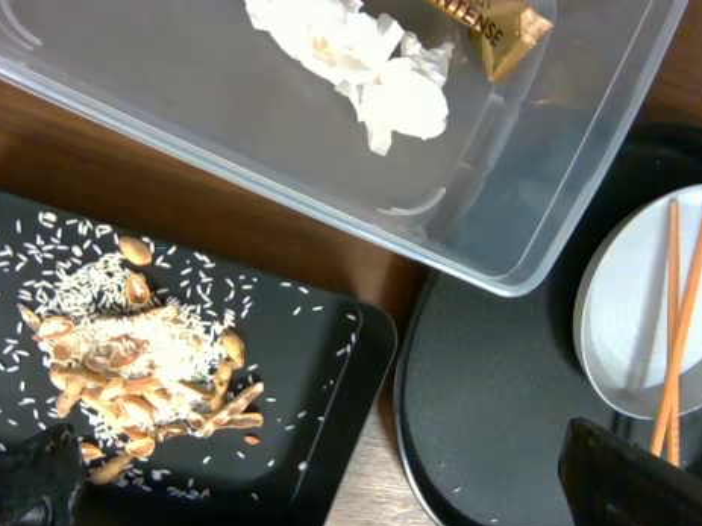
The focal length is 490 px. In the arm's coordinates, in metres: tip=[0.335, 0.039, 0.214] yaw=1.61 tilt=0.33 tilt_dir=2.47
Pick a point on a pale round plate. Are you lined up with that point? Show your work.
Pale round plate: at (622, 294)
Spot straight below the gripper: (246, 253)
Gap right in the picture ~ 0.284 m
Gap up in the picture ~ -0.038 m
Picture right, in the arm's axes = (cos(yaw), sin(yaw)) = (cos(1.61), sin(1.61)) = (-0.039, 0.999)
Picture up, in the arm's axes = (-sin(yaw), cos(yaw)) = (-0.999, -0.039)
Move = gap right * picture right + gap up * picture up = 0.284 * (-0.039, 0.999) + (-0.038) * (-0.999, -0.039) = (0.027, 0.285) m
Target = tip + move = (0.335, 0.039) + (0.027, 0.285) = (0.362, 0.324) m
Distance to move = sqrt(0.027**2 + 0.285**2) = 0.286 m
Lined up (within 0.02 m)? 0.286 >= 0.02, so no
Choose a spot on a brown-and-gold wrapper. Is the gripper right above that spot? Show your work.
Brown-and-gold wrapper: at (508, 23)
Spot straight below the gripper: (246, 253)
Gap right in the picture ~ 0.148 m
Gap up in the picture ~ 0.136 m
Picture right, in the arm's axes = (cos(yaw), sin(yaw)) = (cos(1.61), sin(1.61)) = (-0.039, 0.999)
Picture up, in the arm's axes = (-sin(yaw), cos(yaw)) = (-0.999, -0.039)
Move = gap right * picture right + gap up * picture up = 0.148 * (-0.039, 0.999) + 0.136 * (-0.999, -0.039) = (-0.142, 0.143) m
Target = tip + move = (0.335, 0.039) + (-0.142, 0.143) = (0.193, 0.182) m
Distance to move = sqrt((-0.142)**2 + 0.143**2) = 0.202 m
Lined up (within 0.02 m)? 0.202 >= 0.02, so no
